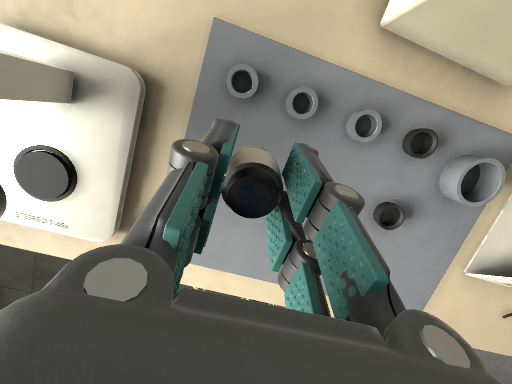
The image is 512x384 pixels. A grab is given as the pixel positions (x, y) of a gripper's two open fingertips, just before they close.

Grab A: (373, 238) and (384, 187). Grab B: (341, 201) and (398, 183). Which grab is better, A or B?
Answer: A

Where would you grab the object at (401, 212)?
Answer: [[372, 230], [399, 196]]

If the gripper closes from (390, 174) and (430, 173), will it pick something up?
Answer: No

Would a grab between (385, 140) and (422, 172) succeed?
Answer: No

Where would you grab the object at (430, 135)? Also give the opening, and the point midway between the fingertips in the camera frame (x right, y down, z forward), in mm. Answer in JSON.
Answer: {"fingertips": [[409, 165], [423, 120]], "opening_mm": 60, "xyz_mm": [212, -64, 335]}

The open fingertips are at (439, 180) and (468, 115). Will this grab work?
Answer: No

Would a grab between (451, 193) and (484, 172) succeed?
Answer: No

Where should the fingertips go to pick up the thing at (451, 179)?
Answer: [[452, 207], [482, 148]]

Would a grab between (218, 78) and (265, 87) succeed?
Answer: Yes

